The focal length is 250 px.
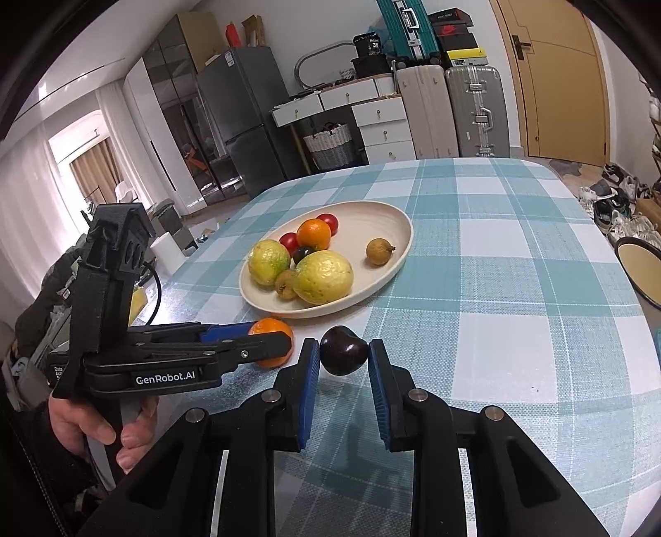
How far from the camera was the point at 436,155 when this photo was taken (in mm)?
1585

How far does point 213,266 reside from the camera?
41.4cm

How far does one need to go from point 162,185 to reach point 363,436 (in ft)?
13.615

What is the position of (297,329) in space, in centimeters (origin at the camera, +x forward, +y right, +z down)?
(24.3, -4.4, 4.2)

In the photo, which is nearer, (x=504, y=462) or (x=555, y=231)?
(x=504, y=462)

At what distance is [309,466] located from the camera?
14.1 centimetres

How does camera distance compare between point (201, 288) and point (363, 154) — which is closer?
point (201, 288)

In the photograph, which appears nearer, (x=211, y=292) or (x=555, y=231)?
(x=555, y=231)

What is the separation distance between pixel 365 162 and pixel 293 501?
86.00 inches

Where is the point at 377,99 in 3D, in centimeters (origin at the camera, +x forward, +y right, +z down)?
(144.8, 25.2, -133.7)

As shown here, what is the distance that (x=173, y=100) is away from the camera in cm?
191.3

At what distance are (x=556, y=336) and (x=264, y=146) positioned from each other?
242.6 centimetres

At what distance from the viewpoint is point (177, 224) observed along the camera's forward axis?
5.501 ft

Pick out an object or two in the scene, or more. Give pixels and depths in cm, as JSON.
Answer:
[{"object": "fridge", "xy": [243, 112], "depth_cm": 176.7}, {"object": "woven basket", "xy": [330, 146], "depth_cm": 180.5}, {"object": "dark plum", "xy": [344, 350], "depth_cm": 12.8}, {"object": "table stand suitcases", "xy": [476, 110], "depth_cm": 119.3}]

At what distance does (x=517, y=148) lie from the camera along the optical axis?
1.583 meters

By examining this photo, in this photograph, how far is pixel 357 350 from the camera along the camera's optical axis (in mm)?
129

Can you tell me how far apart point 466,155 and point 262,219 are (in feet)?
5.361

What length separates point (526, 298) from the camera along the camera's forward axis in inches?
7.06
